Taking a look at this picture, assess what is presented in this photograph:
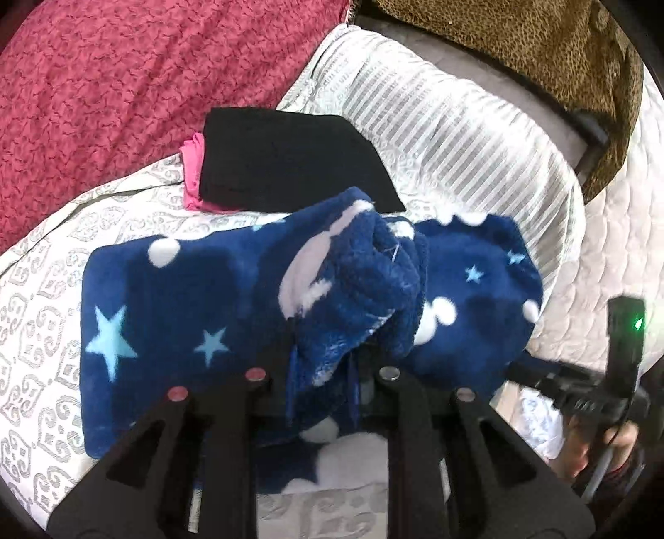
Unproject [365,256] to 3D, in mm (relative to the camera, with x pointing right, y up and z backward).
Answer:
(13, 3, -80)

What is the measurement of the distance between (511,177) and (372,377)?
0.47 metres

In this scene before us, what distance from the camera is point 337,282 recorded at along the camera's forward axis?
0.286 ft

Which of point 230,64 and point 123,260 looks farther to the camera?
point 230,64

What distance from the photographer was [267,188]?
34.5cm

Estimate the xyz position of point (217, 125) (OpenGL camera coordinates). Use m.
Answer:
(-0.155, 0.206, -0.313)

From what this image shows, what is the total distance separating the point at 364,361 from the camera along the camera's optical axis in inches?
3.25

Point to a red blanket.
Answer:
(125, 83)

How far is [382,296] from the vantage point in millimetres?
78

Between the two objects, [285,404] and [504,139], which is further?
[504,139]

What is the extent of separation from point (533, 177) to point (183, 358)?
0.55 m

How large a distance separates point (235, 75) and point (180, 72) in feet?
0.34

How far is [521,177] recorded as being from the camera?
338 millimetres

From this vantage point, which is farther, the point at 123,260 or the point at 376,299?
the point at 123,260

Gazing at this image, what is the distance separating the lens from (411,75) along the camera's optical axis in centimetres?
39.5

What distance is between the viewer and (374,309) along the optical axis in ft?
0.26

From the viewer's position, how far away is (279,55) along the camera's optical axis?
1.177 ft

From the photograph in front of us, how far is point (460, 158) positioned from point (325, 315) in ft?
1.50
